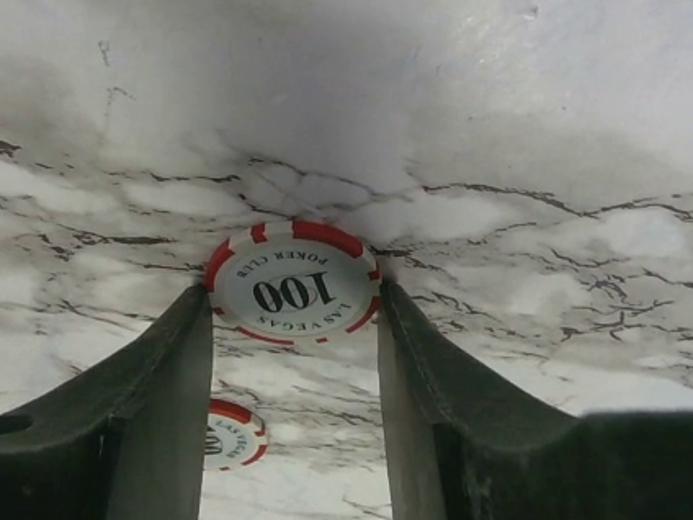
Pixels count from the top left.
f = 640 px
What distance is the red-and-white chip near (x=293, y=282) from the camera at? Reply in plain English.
5.6 inches.
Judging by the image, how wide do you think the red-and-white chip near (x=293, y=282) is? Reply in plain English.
That'd be about 1.5 inches.
